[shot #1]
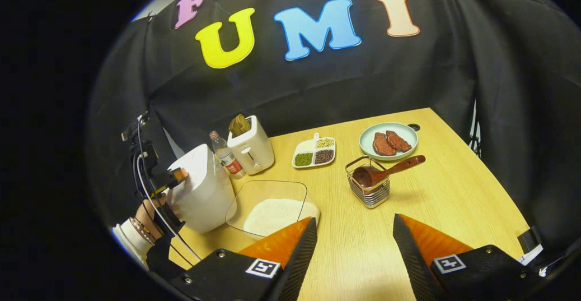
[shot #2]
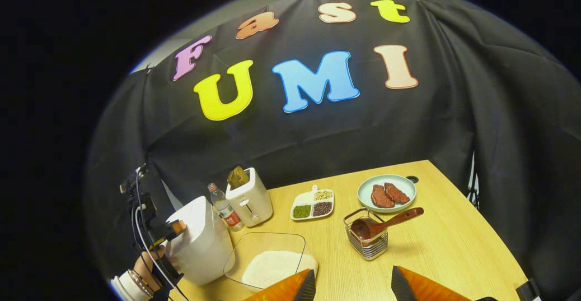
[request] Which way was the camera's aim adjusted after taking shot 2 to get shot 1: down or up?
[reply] Down.
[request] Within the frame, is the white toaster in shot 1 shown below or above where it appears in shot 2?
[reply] Above.
